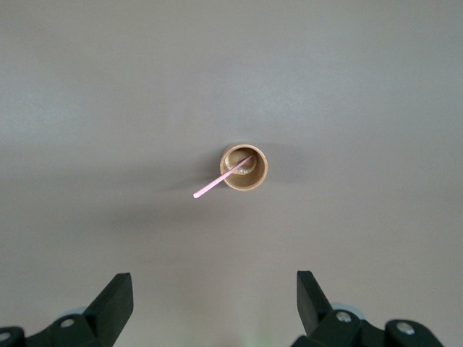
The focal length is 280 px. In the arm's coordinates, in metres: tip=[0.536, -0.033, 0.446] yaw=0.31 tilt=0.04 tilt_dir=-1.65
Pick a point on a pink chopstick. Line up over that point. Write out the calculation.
Pink chopstick: at (227, 173)
Spot straight below the gripper: (227, 181)
Error right in the picture ≈ -0.001 m
Error up in the picture ≈ 0.013 m
Picture right, in the arm's axes = (cos(yaw), sin(yaw)) = (cos(0.31), sin(0.31)) = (0.952, 0.305)
Picture up, in the arm's axes = (-sin(yaw), cos(yaw)) = (-0.305, 0.952)
Move = error right × picture right + error up × picture up = -0.001 × (0.952, 0.305) + 0.013 × (-0.305, 0.952) = (-0.005, 0.012) m
Target = tip + move = (0.536, -0.033) + (-0.005, 0.012) = (0.531, -0.021) m
Distance to move = √((-0.005)² + 0.012²) = 0.013 m
Lined up before moving (within 0.02 m)? 0.013 < 0.02, so yes
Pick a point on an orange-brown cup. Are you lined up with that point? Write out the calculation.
Orange-brown cup: at (249, 176)
Spot straight below the gripper: (227, 181)
Error right in the picture ≈ 0.041 m
Error up in the picture ≈ -0.005 m
Picture right, in the arm's axes = (cos(yaw), sin(yaw)) = (cos(0.31), sin(0.31)) = (0.952, 0.305)
Picture up, in the arm's axes = (-sin(yaw), cos(yaw)) = (-0.305, 0.952)
Move = error right × picture right + error up × picture up = 0.041 × (0.952, 0.305) + (-0.005) × (-0.305, 0.952) = (0.041, 0.008) m
Target = tip + move = (0.536, -0.033) + (0.041, 0.008) = (0.577, -0.025) m
Distance to move = √(0.041² + 0.008²) = 0.042 m
Lined up (within 0.02 m)? 0.042 ≥ 0.02, so no
